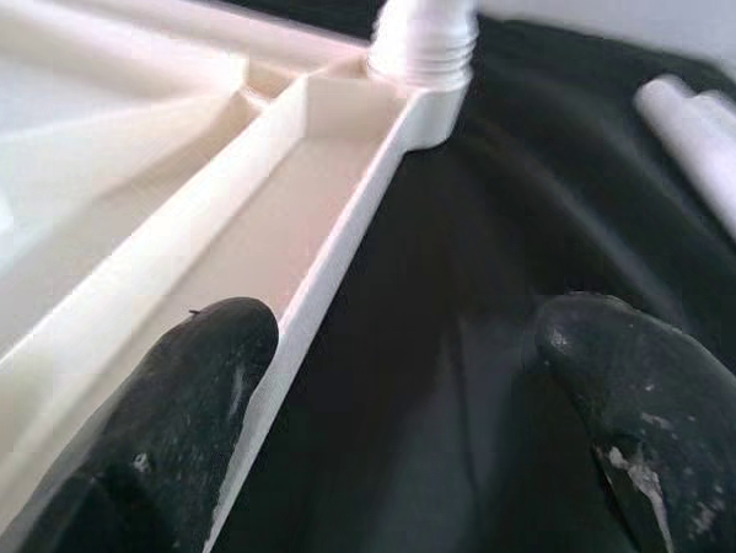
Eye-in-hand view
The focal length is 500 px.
1. How far away from the viewer does the surface at <257, 358> sit (centimeters)? Just the number.
8.6
2. How far away from the viewer does the surface at <676, 350> sit (centimeters)? Just the number.
6.9
3. How far away from the viewer does the surface at <168, 272> sit (centimeters)? Just the number.
14.6
4. How far away from the viewer does the surface at <124, 447> sit (centimeters)? Just the number.
5.8
5. How far away from the viewer does the surface at <610, 420> sit (centimeters)? Just the number.
7.1
6. How far away from the viewer does the surface at <650, 235> sit (centimeters)? Just the number.
21.7
7. How much is the distance from the surface at <245, 246> to the surface at <610, 420> (centimeters)? Just the number.
13.0
8. how far away is the surface at <245, 246> from the camera in this shot
(Unit: centimeters) Just the number.
17.2
